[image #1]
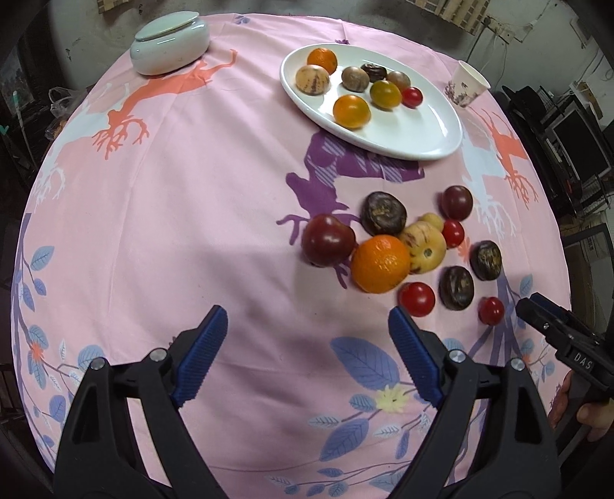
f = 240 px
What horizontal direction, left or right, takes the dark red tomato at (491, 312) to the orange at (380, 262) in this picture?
Left.

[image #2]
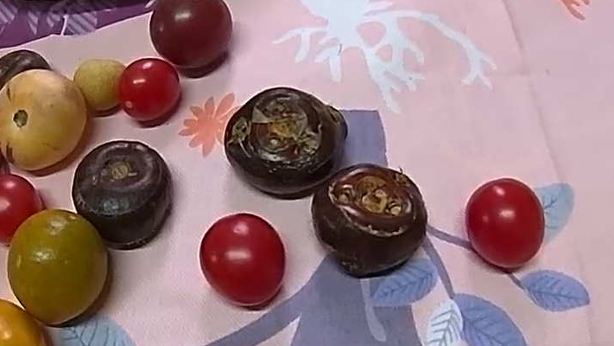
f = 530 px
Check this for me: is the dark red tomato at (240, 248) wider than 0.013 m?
Yes.

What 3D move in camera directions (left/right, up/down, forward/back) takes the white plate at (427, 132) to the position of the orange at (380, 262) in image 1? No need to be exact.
0.11 m left, 0.17 m down, 0.10 m back.

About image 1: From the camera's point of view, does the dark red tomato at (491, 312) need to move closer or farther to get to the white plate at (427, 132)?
Farther.

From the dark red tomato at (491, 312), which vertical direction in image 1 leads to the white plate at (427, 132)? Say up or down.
Up.

